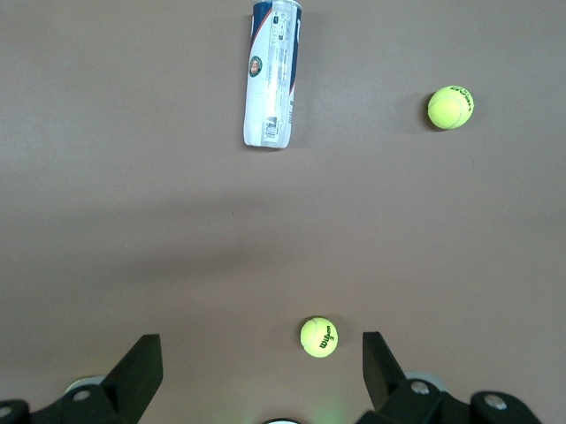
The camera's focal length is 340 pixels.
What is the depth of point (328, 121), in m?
0.579
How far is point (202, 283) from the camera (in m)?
0.634
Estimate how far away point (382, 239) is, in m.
0.622
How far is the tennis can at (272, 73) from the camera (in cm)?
51.3
